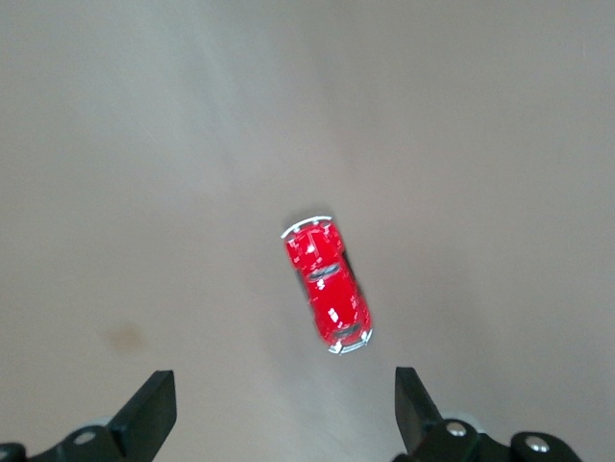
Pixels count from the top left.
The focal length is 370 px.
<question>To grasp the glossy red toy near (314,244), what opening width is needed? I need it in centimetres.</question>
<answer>4.1 cm</answer>
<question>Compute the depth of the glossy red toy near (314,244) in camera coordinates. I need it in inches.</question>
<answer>11.9 in</answer>
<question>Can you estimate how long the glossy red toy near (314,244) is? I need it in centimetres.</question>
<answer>12.0 cm</answer>
